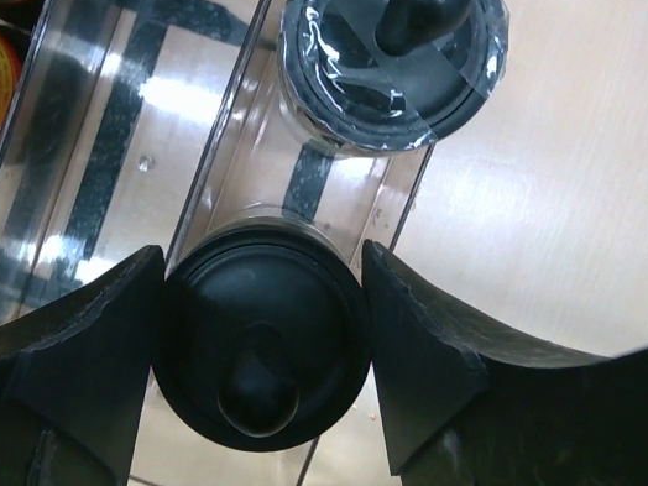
Estimate the dark round lid at [262, 359]'s real width, not how big it looks in the image. Report lengths in cm. Round it. Leave out the unit.
Answer:
5
